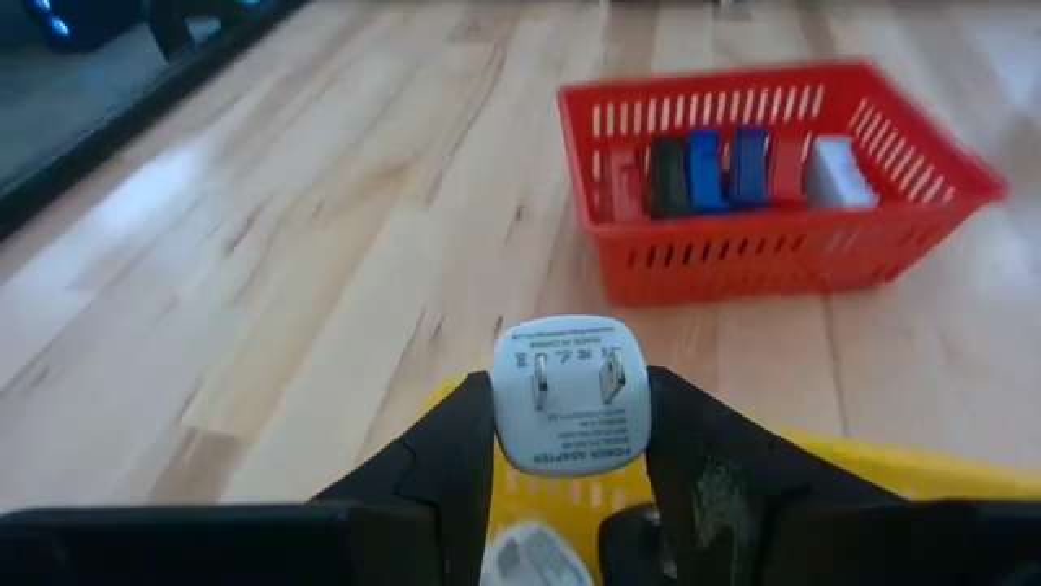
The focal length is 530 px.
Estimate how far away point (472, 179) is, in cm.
31.2
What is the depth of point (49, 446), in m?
0.21
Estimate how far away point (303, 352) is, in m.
0.23
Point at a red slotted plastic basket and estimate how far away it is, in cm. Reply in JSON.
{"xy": [765, 259], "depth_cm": 20.7}
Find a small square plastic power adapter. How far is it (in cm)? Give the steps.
Location: (571, 396)
Opposite edges: (562, 316), (580, 476)
Span in the image = √((580 − 562)² + (476 − 316)²) = 161 px
Physical span ≈ 3.0 cm
Distance from the camera = focal length × physical span / span in the image = 530 × 3.0 / 161 = 9.9 cm
